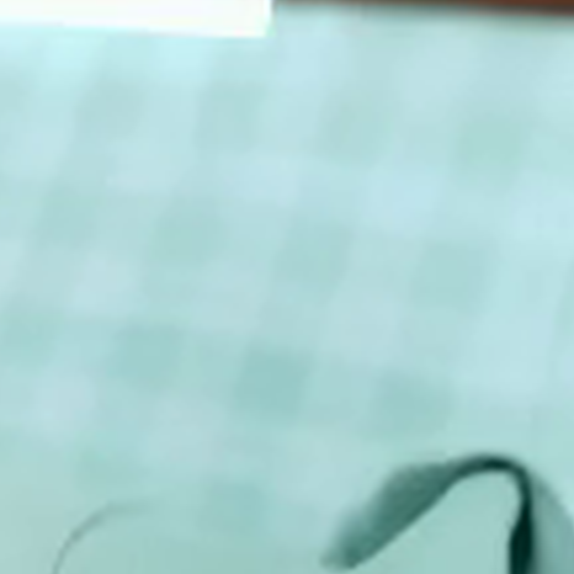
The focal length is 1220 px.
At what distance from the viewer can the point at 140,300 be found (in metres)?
0.70

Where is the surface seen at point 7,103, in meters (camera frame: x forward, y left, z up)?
(0.782, 0.174, 0.113)

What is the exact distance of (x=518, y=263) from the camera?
0.64 metres

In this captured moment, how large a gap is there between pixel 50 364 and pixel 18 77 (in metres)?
0.20

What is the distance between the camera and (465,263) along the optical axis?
647mm

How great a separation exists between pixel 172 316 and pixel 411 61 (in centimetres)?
19.6

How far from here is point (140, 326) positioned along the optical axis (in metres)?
0.69

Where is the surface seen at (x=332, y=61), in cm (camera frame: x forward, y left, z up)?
(72.0, -2.6, 12.8)

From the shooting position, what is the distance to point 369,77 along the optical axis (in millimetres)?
709

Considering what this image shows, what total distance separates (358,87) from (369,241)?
3.80 inches

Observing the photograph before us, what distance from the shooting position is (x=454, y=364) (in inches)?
24.59

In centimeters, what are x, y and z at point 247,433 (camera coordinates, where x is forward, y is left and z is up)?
(64.4, 2.1, -7.8)

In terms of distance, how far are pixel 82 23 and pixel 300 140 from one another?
0.581 feet

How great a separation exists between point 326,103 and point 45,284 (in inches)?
7.62

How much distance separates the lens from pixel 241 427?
25.44 inches

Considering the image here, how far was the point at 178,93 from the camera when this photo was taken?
0.74 meters

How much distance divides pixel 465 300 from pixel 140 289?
0.611ft

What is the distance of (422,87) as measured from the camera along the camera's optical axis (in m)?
0.70
